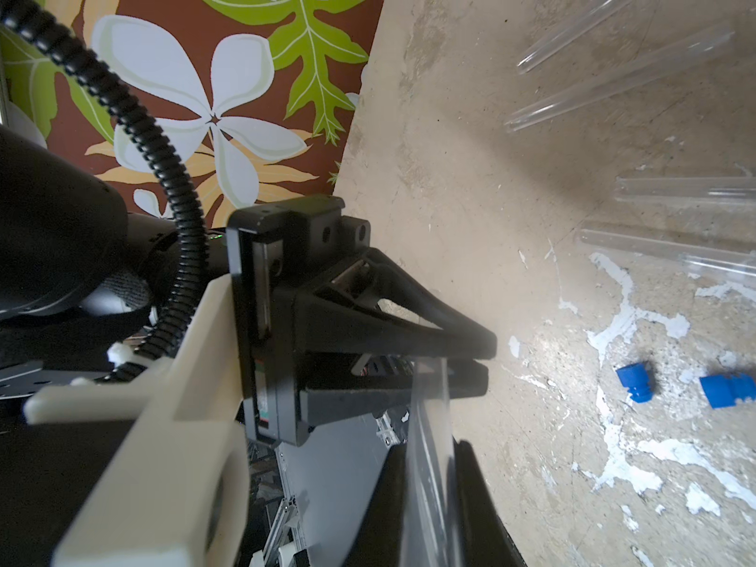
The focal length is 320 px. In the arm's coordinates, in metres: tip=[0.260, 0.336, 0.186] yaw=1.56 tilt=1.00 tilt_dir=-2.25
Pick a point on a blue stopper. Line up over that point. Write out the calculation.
Blue stopper: pixel (632, 374)
Spot straight below the gripper: (426, 463)
Offset right in the image: about 0.002 m
Offset up in the image: about 0.006 m
Image right, in the arm's axes = (cos(yaw), sin(yaw)) = (cos(1.56), sin(1.56)) = (0.011, 1.000)
Image up, in the arm's axes = (-sin(yaw), cos(yaw)) = (-1.000, 0.011)
Move = offset right * image right + offset up * image up = 0.002 * (0.011, 1.000) + 0.006 * (-1.000, 0.011) = (-0.006, 0.002) m
Goal = tip + move = (0.260, 0.336) + (-0.006, 0.002) = (0.254, 0.338) m
Length of the move = sqrt((-0.006)^2 + 0.002^2) = 0.006 m
Lined up before moving (within 0.02 m)? 0.006 < 0.02, so yes
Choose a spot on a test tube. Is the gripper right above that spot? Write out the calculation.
Test tube: pixel (708, 44)
Spot straight below the gripper: (426, 463)
Offset right in the image: about 0.047 m
Offset up in the image: about 0.186 m
Image right, in the arm's axes = (cos(yaw), sin(yaw)) = (cos(1.56), sin(1.56)) = (0.011, 1.000)
Image up, in the arm's axes = (-sin(yaw), cos(yaw)) = (-1.000, 0.011)
Move = offset right * image right + offset up * image up = 0.047 * (0.011, 1.000) + 0.186 * (-1.000, 0.011) = (-0.185, 0.049) m
Goal = tip + move = (0.260, 0.336) + (-0.185, 0.049) = (0.075, 0.385) m
Length of the move = sqrt((-0.185)^2 + 0.049^2) = 0.191 m
Lined up (within 0.02 m)? 0.191 >= 0.02, so no
